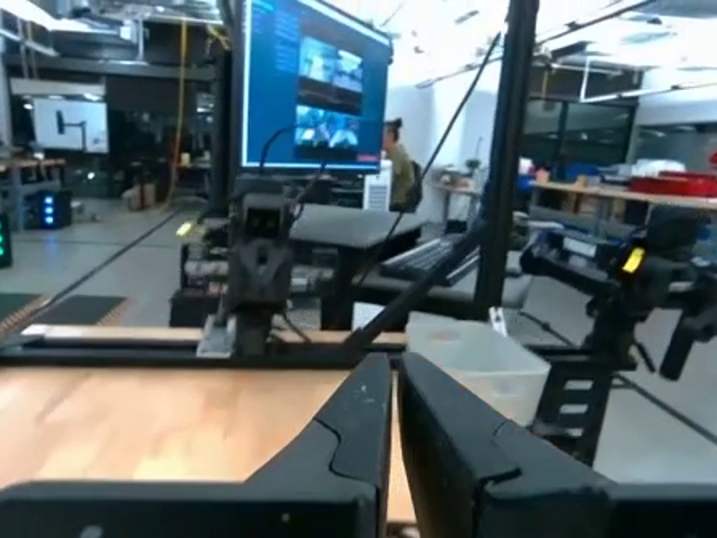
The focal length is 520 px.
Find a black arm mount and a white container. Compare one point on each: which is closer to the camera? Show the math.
Black arm mount: at (637, 274), depth: about 77.7 cm
White container: at (506, 375), depth: about 62.2 cm
Comparison: 62.2 < 77.7
Answer: white container
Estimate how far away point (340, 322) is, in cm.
112.2
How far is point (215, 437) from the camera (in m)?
0.592
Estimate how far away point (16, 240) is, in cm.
509.5
